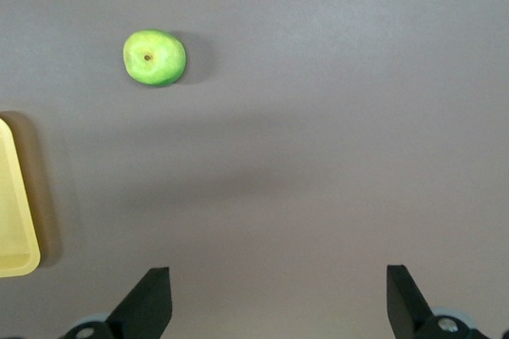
Question: The apple — how wide is it in reality, in cm?
Answer: about 8.2 centimeters

Question: Compute the depth of the apple in camera coordinates. Answer in cm.
Answer: about 49.2 centimeters

